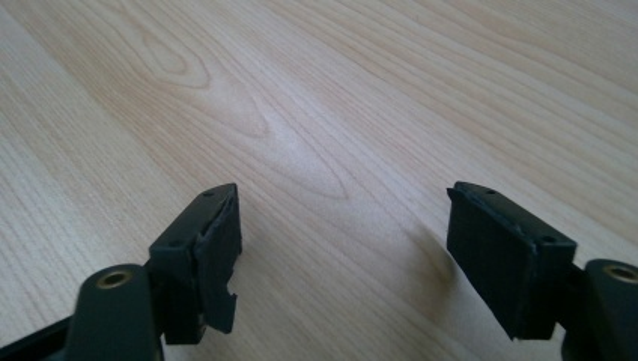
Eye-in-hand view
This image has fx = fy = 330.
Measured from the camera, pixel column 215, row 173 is 0.130 m away.
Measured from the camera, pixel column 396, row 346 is 0.105 m away.
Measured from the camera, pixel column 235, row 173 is 0.130 m away.
